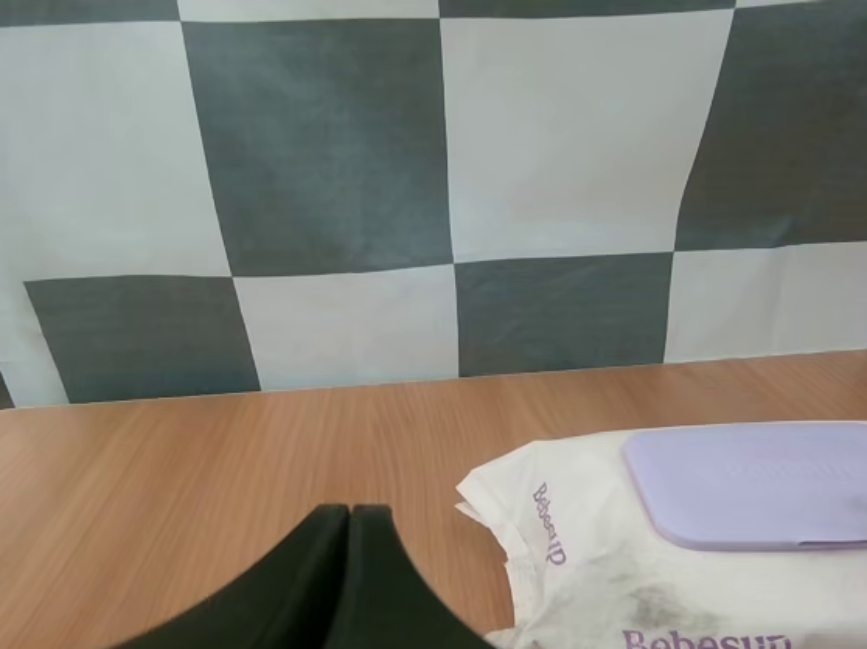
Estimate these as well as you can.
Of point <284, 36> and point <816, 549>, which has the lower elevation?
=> point <816, 549>
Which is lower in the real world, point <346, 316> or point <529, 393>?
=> point <529, 393>
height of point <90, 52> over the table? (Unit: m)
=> 0.236
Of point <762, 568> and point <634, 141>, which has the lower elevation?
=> point <762, 568>
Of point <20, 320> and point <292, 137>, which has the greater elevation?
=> point <292, 137>
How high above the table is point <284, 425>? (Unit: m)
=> 0.000
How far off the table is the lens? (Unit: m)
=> 0.231
